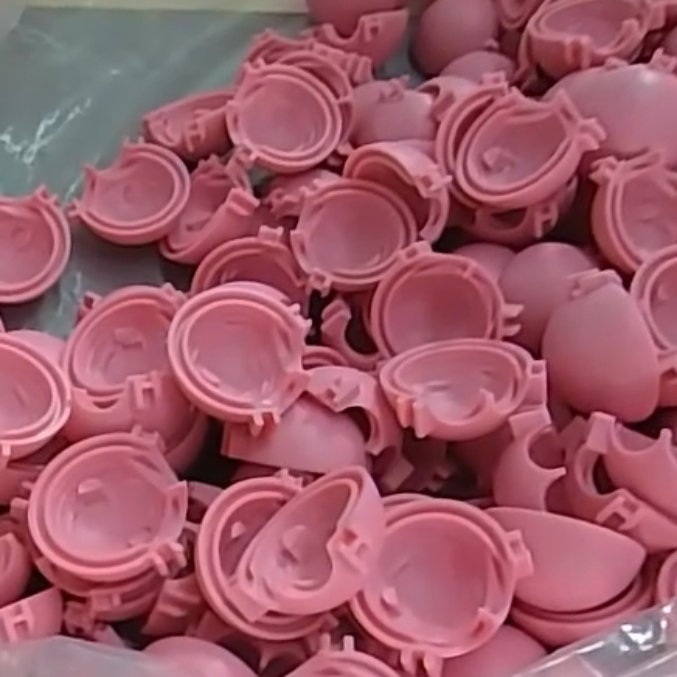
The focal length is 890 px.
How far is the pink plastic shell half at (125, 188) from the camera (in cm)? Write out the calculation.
Edge pixels: (74, 203), (186, 203)
Physical size ≈ 3.0 cm
Size in pixels = 186 − 74 = 112 px
Distance from the camera = focal length × physical size / size in pixels = 890 × 3.0 / 112 = 23.8 cm
